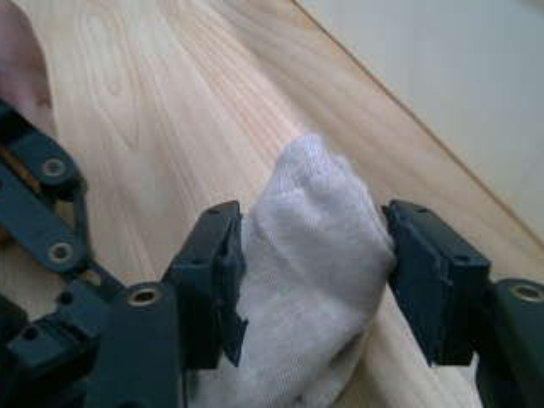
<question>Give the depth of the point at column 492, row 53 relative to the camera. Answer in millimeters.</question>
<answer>about 99 mm</answer>
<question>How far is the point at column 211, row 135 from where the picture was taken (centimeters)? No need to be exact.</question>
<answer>about 18 cm</answer>
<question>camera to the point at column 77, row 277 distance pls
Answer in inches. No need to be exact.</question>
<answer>about 4 in</answer>
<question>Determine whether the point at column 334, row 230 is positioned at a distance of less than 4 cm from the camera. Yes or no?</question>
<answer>no</answer>
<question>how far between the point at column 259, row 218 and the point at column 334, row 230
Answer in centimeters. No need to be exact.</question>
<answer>about 2 cm</answer>
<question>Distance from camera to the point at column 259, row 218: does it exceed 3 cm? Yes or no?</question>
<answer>yes</answer>
